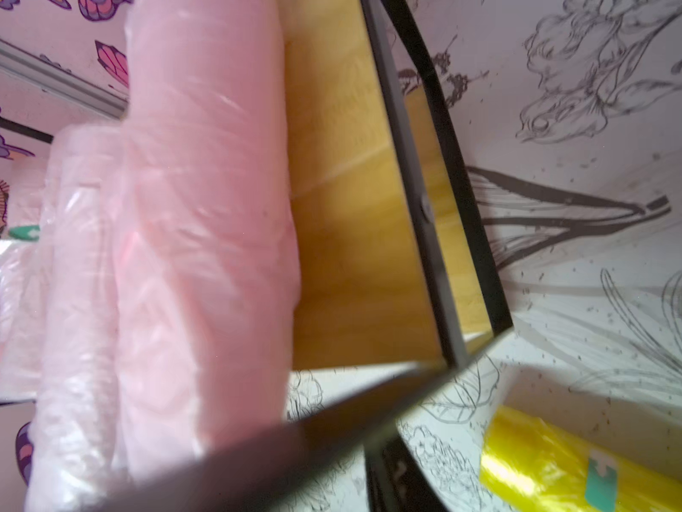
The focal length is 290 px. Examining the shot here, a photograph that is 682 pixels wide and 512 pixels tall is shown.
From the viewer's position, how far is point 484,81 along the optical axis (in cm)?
24.3

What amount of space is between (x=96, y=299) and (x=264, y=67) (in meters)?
0.09

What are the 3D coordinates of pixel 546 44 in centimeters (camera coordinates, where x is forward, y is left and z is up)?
(22.3, -15.0, 14.6)

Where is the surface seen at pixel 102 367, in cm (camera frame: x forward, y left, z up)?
(9.1, 8.1, -3.5)

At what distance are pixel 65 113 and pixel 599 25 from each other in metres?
0.74

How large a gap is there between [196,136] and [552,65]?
26.1 centimetres

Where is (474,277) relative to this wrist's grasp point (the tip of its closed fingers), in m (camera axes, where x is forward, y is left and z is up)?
(0.122, -0.103, 0.035)

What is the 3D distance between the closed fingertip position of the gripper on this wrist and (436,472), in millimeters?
183

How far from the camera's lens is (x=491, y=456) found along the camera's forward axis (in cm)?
17.1

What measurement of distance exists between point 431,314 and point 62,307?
0.405ft

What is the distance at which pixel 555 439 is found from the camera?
0.16 meters

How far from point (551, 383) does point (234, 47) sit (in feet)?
0.79

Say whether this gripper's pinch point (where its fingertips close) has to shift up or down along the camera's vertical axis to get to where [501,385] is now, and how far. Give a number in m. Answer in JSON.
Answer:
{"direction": "down", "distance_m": 0.034}

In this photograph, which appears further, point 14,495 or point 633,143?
point 14,495

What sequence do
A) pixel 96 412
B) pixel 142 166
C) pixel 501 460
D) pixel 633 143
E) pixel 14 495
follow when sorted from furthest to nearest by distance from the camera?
pixel 14 495 → pixel 633 143 → pixel 501 460 → pixel 96 412 → pixel 142 166

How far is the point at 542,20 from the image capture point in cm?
22.6

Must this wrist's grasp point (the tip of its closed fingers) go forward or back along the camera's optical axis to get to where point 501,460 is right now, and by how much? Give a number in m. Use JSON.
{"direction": "forward", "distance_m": 0.073}

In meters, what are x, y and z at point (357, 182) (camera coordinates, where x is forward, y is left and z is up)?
(0.083, -0.004, 0.020)

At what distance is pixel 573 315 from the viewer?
0.641 ft

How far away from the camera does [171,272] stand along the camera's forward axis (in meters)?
0.06

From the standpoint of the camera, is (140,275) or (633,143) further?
(633,143)

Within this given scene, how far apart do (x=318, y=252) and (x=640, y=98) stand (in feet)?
0.77

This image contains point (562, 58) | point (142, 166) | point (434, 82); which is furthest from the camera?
point (434, 82)

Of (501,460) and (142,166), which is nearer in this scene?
(142,166)

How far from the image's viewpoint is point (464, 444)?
0.22 m

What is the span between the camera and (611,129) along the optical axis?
0.20 m

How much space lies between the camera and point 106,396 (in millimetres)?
91
